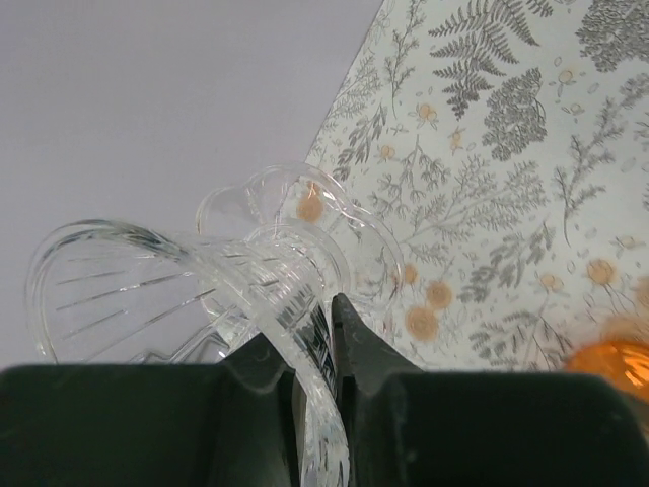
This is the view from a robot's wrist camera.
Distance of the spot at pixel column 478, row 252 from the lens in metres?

0.374m

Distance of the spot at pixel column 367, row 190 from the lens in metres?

0.449m

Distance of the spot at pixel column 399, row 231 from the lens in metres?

0.429m

